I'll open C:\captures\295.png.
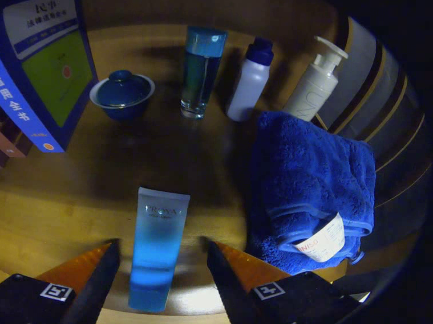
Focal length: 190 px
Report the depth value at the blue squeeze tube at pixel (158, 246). It's roughly 12.9 centimeters from the lens.
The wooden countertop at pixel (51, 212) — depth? It's about 13.0 centimeters away.
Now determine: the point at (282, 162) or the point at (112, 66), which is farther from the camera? The point at (112, 66), it's more distant.
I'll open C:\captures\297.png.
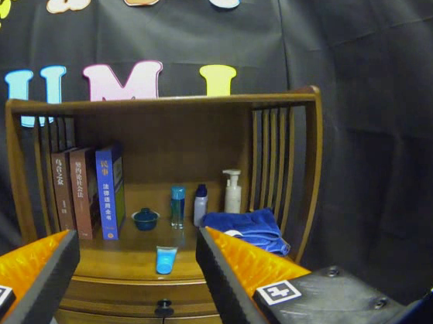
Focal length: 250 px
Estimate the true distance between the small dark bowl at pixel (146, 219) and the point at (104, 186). Roughly 16.2 centimeters in a straight line.
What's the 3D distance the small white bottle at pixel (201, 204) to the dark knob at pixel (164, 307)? Roughly 33.5 centimeters.
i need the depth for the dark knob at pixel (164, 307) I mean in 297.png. Close to 41.9 centimeters.
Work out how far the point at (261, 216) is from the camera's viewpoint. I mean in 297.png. Depth: 61.0 centimeters.
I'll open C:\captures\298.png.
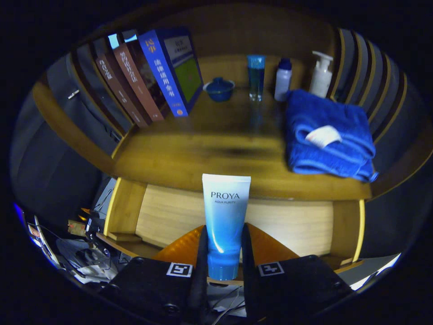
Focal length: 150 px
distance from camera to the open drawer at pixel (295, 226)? I'd estimate 25.5 centimeters.
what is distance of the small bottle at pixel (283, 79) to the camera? Roughly 24.9 centimeters.
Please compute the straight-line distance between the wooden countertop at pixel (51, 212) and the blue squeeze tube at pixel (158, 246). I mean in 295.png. Approximately 12.4 centimeters.
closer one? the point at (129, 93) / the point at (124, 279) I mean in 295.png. Should be the point at (124, 279).
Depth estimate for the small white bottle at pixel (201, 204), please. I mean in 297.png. 68.2 centimeters, roughly.
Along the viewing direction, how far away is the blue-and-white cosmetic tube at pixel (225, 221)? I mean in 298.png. The camera is 11.5 centimeters from the blue-and-white cosmetic tube at pixel (225, 221).
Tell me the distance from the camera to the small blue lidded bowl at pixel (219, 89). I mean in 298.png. Close to 29.9 centimeters.
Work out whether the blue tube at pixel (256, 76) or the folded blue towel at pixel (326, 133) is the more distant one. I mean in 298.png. The blue tube lies farther out.
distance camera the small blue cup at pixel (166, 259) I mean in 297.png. 49.2 centimeters.
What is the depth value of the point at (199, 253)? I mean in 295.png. Its depth is about 15.4 centimeters.
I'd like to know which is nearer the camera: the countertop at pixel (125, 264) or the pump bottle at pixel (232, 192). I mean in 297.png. The countertop is closer to the camera.
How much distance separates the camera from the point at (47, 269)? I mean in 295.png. About 9.4 centimeters.
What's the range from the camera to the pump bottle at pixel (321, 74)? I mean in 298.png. Maybe 19.7 centimeters.
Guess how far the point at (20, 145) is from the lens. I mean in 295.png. Roughly 13.3 centimeters from the viewpoint.
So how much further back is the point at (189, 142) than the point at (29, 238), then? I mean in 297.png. About 38.0 centimeters further away.
